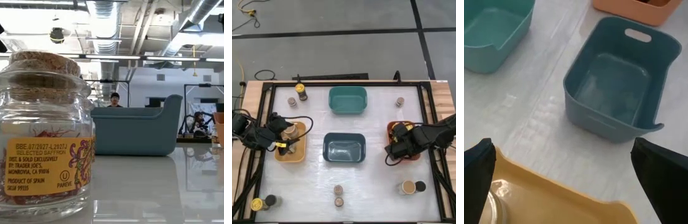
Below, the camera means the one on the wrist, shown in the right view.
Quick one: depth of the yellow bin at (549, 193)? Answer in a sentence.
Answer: It's 10.5 inches away.
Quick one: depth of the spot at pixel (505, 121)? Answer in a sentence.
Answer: It's 12.4 inches away.
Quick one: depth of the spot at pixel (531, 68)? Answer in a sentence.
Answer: It's 15.0 inches away.
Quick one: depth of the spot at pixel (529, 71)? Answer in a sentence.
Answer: It's 14.8 inches away.
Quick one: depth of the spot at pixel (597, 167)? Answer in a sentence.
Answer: It's 12.1 inches away.
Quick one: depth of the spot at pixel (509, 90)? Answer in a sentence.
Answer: It's 13.6 inches away.
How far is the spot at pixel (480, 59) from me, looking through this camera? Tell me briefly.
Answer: Looks like 12.1 inches.
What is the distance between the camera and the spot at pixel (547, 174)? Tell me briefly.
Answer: 11.3 inches from the camera.
